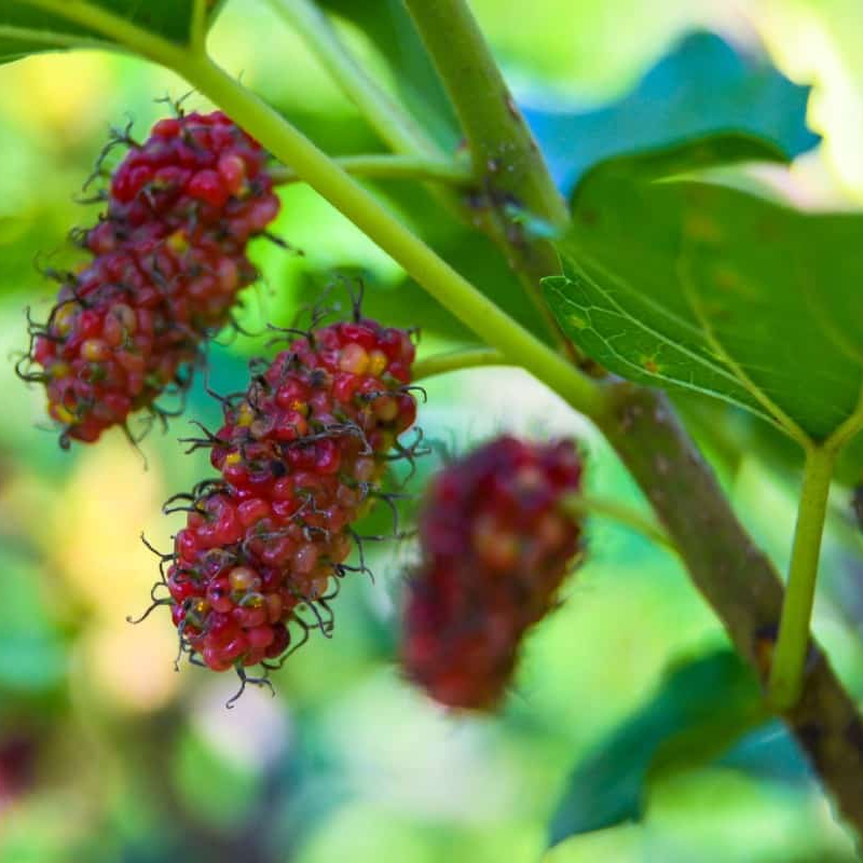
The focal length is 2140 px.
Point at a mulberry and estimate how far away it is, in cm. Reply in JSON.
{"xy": [288, 493], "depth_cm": 15.7}
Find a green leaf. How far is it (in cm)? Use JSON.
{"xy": [682, 112], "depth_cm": 22.1}
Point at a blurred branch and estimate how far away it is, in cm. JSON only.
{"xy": [392, 169], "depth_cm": 16.4}
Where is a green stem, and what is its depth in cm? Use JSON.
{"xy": [800, 581], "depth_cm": 15.9}
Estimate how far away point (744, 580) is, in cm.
17.1
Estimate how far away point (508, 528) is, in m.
0.201
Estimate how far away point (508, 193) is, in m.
0.164
